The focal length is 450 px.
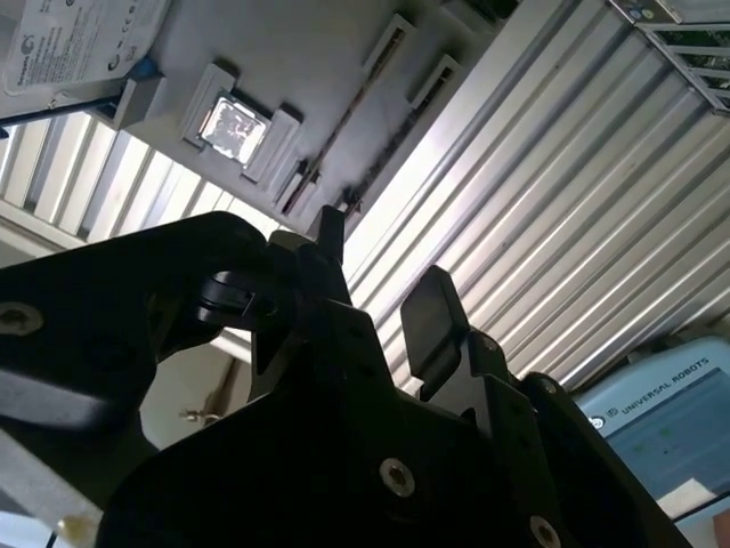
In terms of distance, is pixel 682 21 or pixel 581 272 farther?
pixel 581 272

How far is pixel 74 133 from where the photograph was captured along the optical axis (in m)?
0.306

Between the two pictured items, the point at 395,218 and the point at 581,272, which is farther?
the point at 581,272

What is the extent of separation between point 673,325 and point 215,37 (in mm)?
419

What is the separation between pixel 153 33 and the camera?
0.847 feet

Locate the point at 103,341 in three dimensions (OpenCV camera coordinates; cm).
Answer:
(-3.9, 1.0, 6.7)

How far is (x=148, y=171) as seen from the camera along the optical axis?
319 millimetres

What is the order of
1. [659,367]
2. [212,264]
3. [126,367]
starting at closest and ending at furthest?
1. [126,367]
2. [212,264]
3. [659,367]

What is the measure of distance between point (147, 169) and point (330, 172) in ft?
0.428

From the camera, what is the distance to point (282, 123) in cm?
28.8

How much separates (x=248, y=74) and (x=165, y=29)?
5.3 cm

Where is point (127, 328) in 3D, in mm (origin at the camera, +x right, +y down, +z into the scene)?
(-38, 9, 71)

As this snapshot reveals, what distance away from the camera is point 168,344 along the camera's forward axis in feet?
0.294

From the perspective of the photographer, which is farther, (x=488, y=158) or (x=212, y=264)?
(x=488, y=158)

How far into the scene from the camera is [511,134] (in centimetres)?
30.6

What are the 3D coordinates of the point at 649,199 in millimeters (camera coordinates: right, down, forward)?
(210, -55, 329)

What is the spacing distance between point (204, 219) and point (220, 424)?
2.10 inches

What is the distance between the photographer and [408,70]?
0.915 ft

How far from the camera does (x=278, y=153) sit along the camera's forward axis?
297mm

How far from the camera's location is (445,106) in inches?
11.49

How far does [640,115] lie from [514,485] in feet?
1.030

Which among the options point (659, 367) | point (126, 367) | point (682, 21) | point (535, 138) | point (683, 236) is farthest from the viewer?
point (659, 367)

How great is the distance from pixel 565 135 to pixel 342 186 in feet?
0.513
